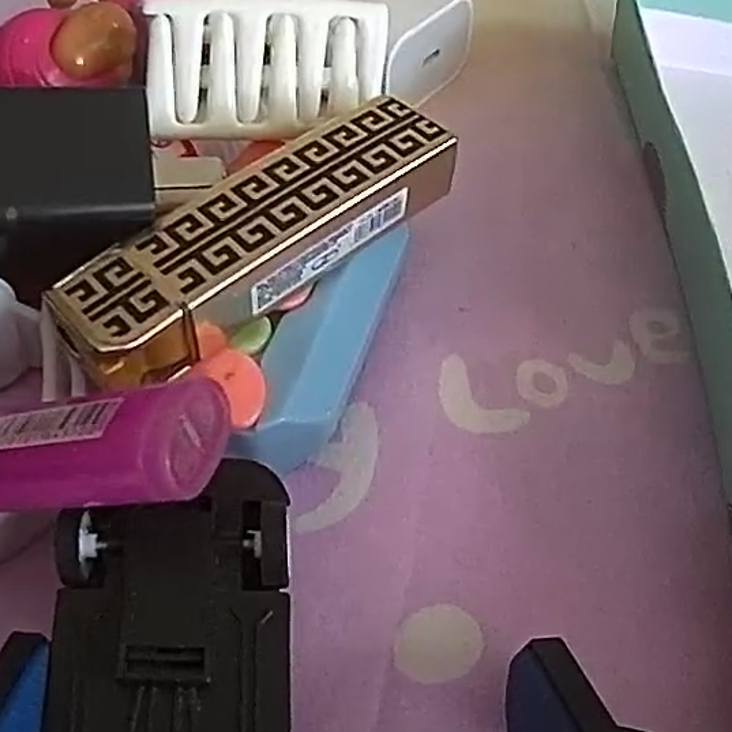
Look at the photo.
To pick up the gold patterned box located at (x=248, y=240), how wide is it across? About 2.4 centimeters, judging by the image.
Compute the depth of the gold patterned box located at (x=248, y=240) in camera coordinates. Estimated at 13.7 centimeters.
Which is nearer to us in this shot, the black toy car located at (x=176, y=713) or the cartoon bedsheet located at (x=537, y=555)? That's the black toy car.
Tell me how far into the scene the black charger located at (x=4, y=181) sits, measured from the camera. About 12.8 centimeters from the camera.
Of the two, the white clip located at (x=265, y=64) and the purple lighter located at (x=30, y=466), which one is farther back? The white clip.
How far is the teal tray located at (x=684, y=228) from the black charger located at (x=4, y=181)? It comes to 13.1 centimeters.
